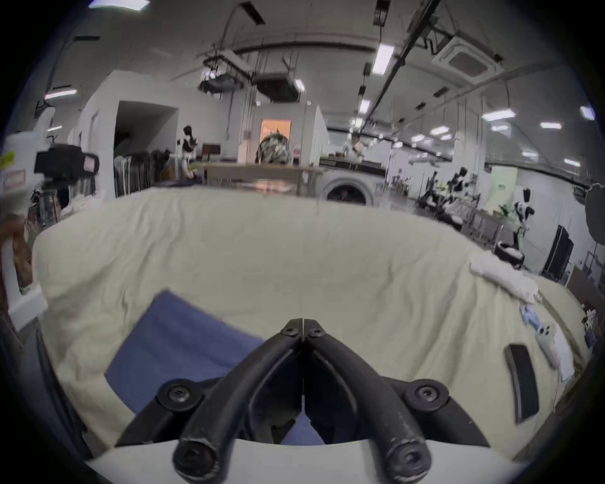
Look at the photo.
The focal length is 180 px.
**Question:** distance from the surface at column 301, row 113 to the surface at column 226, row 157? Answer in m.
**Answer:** Just about 3.119 meters.

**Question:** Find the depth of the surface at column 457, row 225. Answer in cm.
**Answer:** Estimated at 306.1 centimeters.

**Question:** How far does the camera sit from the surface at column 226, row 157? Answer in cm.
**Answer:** Roughly 556.1 centimeters from the viewpoint.

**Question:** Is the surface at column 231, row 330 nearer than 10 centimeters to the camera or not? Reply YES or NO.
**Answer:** NO.

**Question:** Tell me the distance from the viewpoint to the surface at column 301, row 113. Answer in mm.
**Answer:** About 5334 millimeters.

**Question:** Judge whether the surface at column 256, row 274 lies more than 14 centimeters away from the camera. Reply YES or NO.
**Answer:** YES.

